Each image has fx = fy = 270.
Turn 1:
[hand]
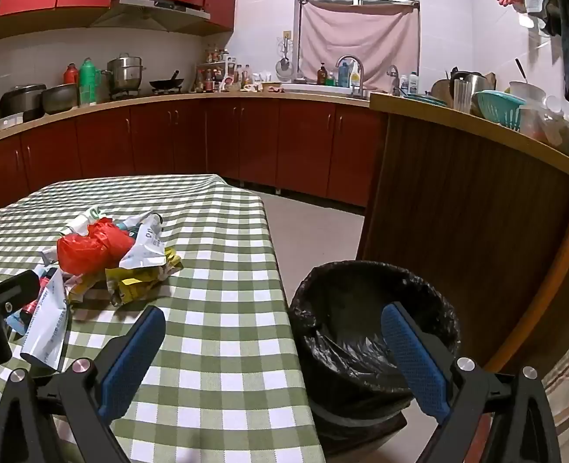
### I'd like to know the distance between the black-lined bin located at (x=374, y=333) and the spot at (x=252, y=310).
0.7 ft.

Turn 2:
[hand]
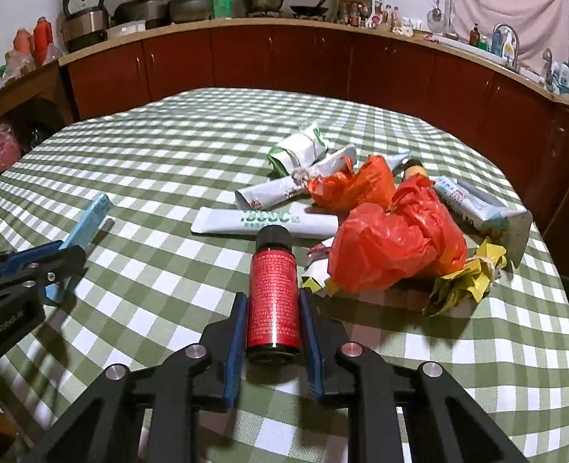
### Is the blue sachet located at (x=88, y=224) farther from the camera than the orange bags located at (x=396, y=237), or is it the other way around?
The blue sachet.

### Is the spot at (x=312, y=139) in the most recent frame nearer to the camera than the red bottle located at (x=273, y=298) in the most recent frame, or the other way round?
The red bottle located at (x=273, y=298) in the most recent frame.

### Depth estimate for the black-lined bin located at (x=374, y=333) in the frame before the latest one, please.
1.2 ft.

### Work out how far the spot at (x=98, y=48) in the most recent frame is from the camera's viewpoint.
2.3 ft.

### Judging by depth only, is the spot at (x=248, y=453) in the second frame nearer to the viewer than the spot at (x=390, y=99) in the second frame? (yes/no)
Yes.

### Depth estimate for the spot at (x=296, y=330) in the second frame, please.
0.3 ft.

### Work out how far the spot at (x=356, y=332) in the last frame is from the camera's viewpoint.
0.4 ft.

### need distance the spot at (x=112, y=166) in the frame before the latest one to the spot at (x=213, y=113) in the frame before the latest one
2.9 ft.

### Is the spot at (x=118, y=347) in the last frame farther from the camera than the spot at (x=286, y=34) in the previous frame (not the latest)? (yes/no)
No.

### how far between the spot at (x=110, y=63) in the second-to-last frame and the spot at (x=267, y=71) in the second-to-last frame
4.3 ft.

